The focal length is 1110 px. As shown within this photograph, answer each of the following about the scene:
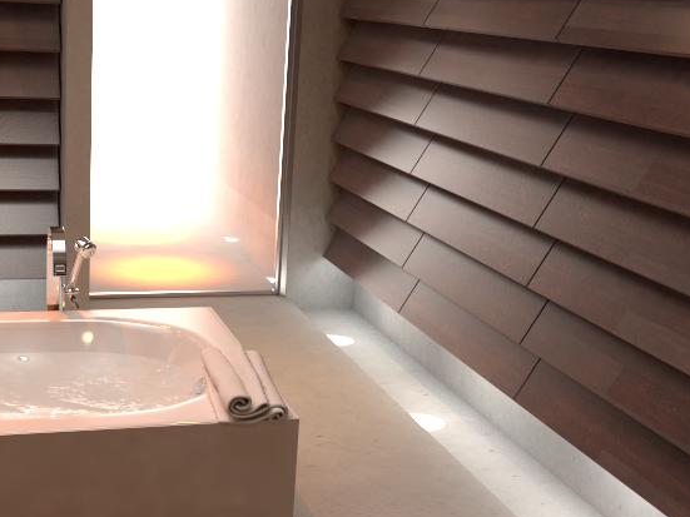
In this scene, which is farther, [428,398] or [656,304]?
[428,398]

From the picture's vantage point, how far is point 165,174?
5071 mm

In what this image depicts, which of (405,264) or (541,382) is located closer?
(541,382)

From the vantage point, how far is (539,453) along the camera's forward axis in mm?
3805

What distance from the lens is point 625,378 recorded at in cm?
308

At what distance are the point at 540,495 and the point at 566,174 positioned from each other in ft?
3.38

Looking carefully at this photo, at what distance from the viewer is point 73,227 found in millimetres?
4454

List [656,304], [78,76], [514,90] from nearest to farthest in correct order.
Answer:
[656,304]
[514,90]
[78,76]

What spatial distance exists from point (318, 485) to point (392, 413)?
0.69m

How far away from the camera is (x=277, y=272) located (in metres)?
5.36

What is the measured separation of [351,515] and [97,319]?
0.91m

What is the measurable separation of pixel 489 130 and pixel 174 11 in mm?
1787

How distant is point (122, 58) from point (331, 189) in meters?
1.16

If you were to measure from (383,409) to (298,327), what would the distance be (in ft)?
3.28

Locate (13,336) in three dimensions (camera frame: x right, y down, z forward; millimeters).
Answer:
(-922, 215, 3034)

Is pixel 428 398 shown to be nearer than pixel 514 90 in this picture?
No

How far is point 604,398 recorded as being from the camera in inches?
122

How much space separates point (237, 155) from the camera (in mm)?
5165

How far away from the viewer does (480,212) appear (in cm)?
397

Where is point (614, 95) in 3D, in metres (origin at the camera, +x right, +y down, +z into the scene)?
(0.74, -0.45, 3.11)

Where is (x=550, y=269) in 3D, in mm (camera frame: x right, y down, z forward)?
(629, 35, 3453)

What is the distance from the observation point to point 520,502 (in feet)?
11.4

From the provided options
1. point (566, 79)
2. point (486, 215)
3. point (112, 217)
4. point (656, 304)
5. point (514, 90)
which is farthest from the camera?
point (112, 217)
